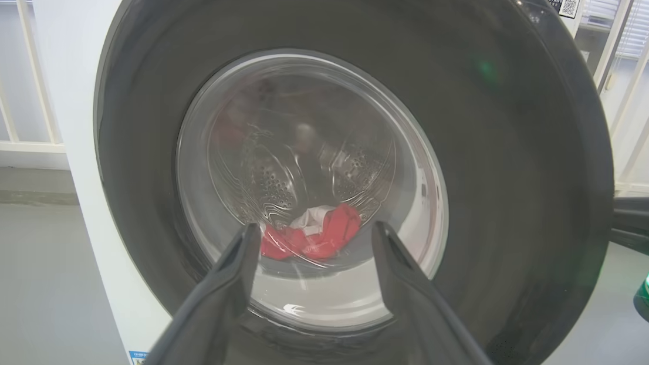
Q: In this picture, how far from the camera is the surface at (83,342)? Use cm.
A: 59.8
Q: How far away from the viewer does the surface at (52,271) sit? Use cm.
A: 78.8
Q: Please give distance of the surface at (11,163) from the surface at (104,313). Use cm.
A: 100.0
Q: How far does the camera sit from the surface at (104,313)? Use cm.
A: 67.4
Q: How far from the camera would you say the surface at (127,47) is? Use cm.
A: 26.7
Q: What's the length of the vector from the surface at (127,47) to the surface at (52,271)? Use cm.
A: 90.1
